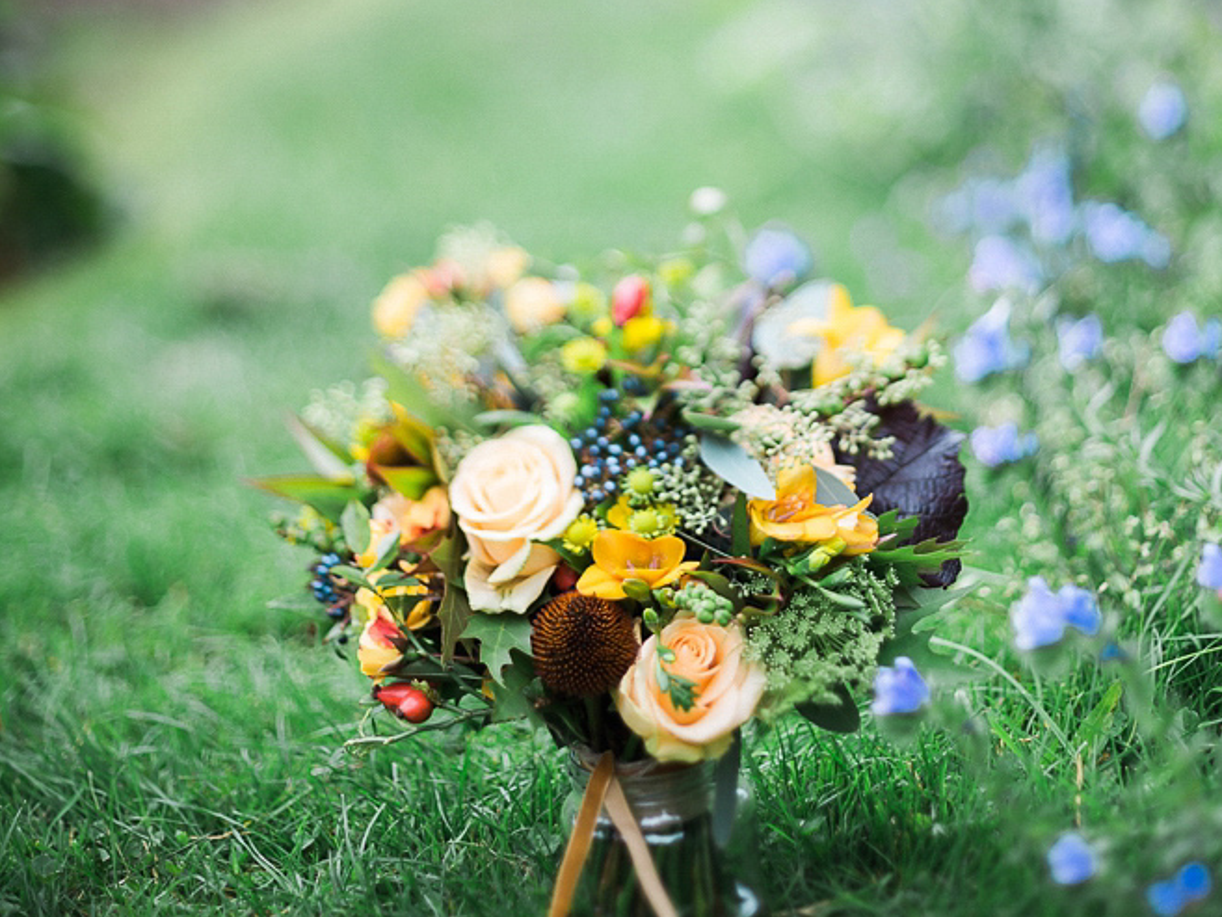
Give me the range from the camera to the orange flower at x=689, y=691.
51.4 centimetres

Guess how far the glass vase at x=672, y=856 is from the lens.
56.3 centimetres

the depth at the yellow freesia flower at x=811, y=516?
55.1 centimetres

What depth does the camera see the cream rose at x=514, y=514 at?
53.6 centimetres

